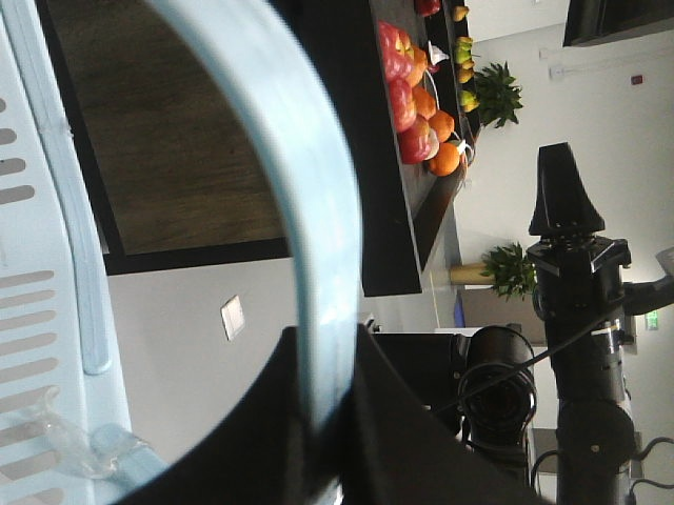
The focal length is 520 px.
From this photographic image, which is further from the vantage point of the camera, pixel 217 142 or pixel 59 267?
pixel 217 142

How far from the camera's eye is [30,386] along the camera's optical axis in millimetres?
248

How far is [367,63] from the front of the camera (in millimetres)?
785

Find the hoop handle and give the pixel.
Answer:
(315, 211)

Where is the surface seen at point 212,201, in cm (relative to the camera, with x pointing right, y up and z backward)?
(-21.0, 5.7, -98.8)

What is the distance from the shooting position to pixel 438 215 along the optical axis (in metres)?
1.219

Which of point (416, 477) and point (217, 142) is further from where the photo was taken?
point (217, 142)

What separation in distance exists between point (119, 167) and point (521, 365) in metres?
0.856

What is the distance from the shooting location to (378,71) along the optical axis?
78.2cm

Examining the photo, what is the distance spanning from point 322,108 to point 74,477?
0.780ft

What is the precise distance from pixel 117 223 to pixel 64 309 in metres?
0.871

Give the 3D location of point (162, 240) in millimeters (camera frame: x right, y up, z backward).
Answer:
(-323, -18, -1052)

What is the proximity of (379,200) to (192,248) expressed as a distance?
0.409 m

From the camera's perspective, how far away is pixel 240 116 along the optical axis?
80 mm

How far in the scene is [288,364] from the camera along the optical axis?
0.096 meters

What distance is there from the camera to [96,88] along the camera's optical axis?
1001mm

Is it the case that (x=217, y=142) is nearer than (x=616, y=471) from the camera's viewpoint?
No

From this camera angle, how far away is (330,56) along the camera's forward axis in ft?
2.620
